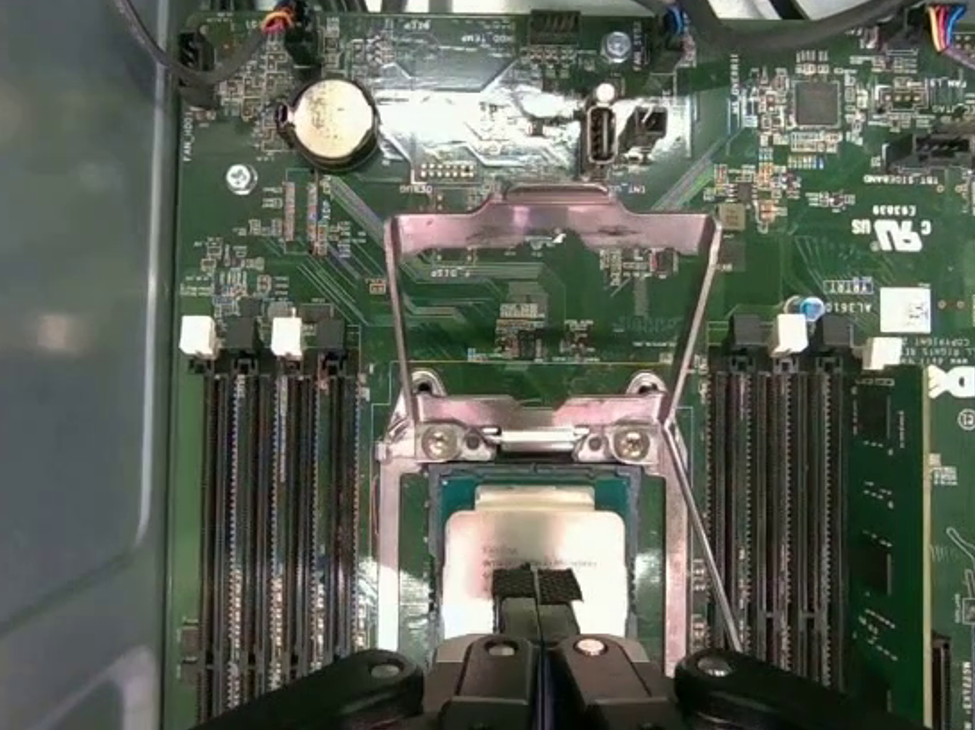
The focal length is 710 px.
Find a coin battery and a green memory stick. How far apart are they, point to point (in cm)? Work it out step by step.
Coin battery: pixel (331, 125), depth: about 17.4 cm
Green memory stick: pixel (888, 516), depth: about 15.5 cm
Difference in the image plane: about 15.7 cm
Depth difference = 17.4 - 15.5 = 1.9 cm
Distance = sqrt(difference in the image plane^2 + depth difference^2) = sqrt(15.7^2 + 1.9^2) = 15.8 cm
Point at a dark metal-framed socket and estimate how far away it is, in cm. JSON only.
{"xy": [402, 516], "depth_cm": 17.4}
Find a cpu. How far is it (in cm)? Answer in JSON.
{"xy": [540, 530], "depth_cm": 16.8}
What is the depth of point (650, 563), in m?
0.17
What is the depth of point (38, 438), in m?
0.13
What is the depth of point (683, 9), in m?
0.16
